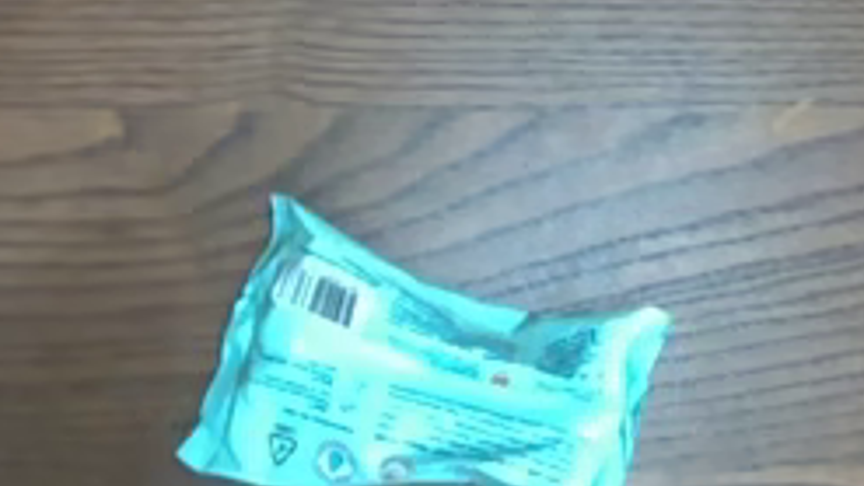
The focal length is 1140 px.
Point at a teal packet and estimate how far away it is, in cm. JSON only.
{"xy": [393, 382], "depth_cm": 32.7}
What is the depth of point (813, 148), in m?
0.386
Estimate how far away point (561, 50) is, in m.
0.375
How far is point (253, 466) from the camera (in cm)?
33.4
